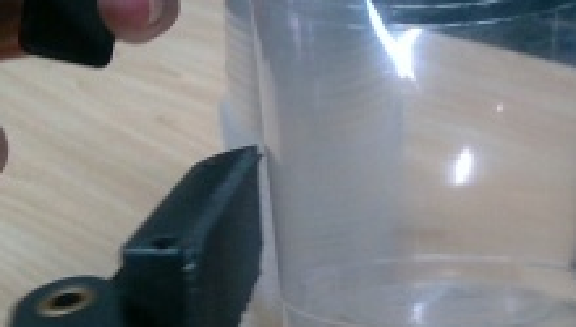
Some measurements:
(1) Please report the distance between the lens and the spot at pixel [312, 299].
Solution: 4 inches
(2) Roughly how far is the spot at pixel [210, 3] from the spot at pixel [226, 207] in the actual scene?
Solution: 21 inches
(3) distance from camera to the spot at pixel [210, 3]?
Solution: 23 inches
(4) Which one is less deep in the scene, the spot at pixel [485, 160] or the spot at pixel [1, 82]?
Solution: The spot at pixel [485, 160]
(5) By how much does the camera's distance to the spot at pixel [32, 189] exceed its distance to the spot at pixel [226, 207]?
Solution: 10 inches
